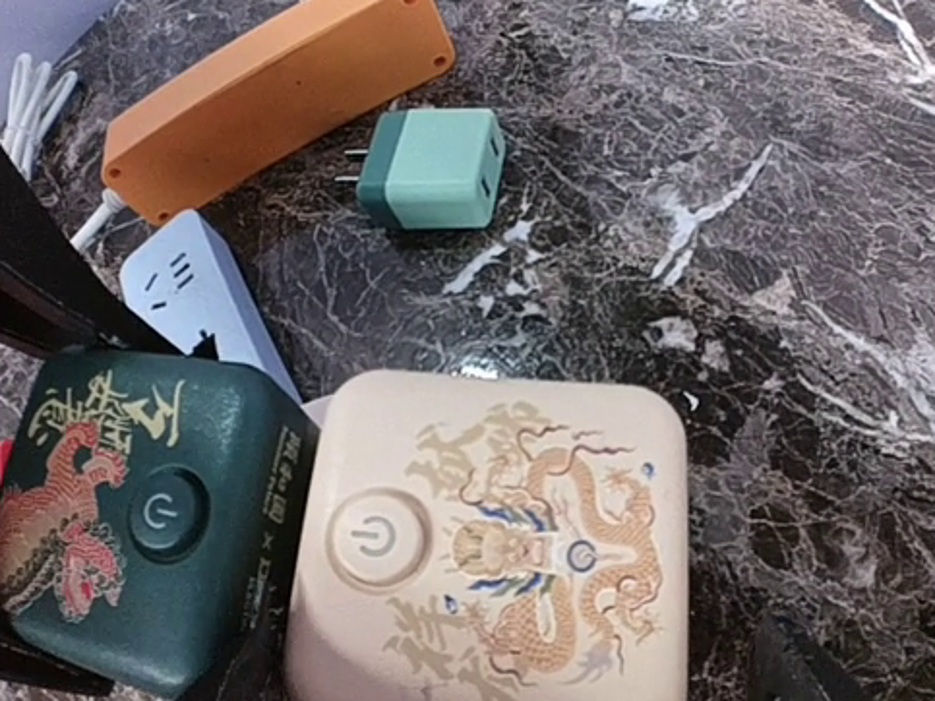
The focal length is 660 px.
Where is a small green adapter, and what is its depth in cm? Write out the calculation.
Position in the image: (430, 177)
Endpoints: (364, 169), (502, 169)
Apparent span = 502 - 364 = 138 px
Physical span ≈ 5.0 cm
Distance = focal length · physical span / apparent span = 660 · 5.0 / 138 = 23.9 cm
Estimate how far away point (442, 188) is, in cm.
21.8
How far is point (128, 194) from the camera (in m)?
0.25
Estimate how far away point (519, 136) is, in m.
0.25
